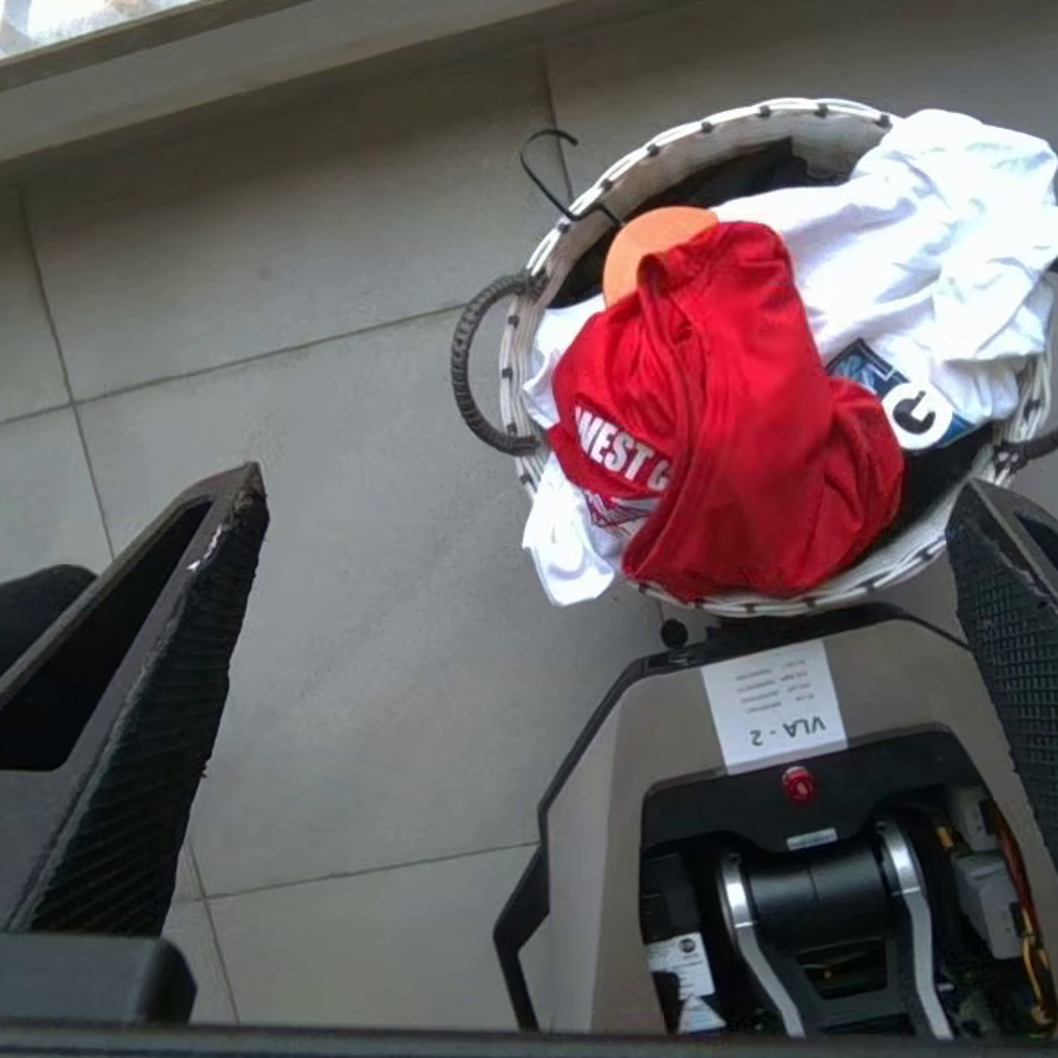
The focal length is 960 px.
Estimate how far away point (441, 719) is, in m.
1.11
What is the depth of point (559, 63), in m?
1.02
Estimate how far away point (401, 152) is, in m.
1.05
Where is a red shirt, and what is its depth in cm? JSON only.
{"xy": [728, 428], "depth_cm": 61.6}
